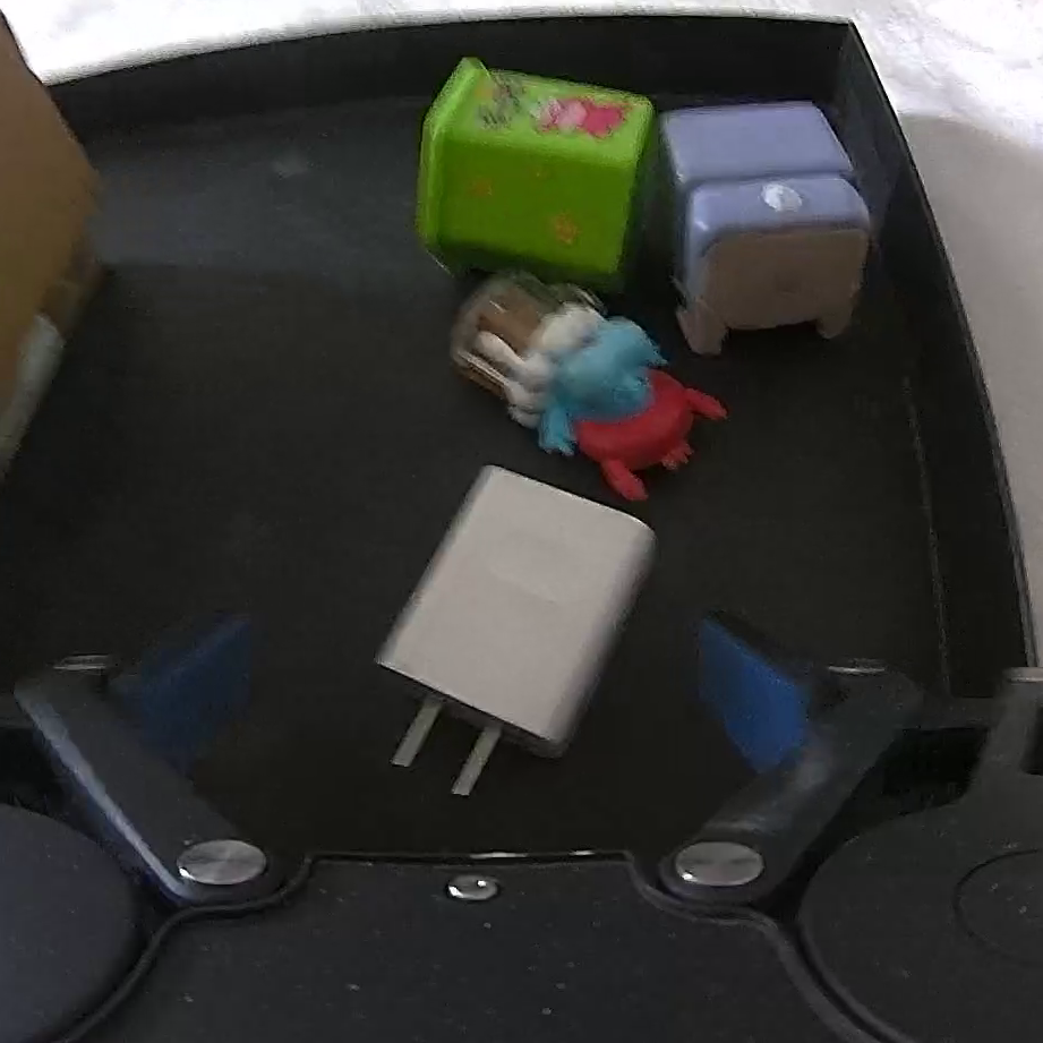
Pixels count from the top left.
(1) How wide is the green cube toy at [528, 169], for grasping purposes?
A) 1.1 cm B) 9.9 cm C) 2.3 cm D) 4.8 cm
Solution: D
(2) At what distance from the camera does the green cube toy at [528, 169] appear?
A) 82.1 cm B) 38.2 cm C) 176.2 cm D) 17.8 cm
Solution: D
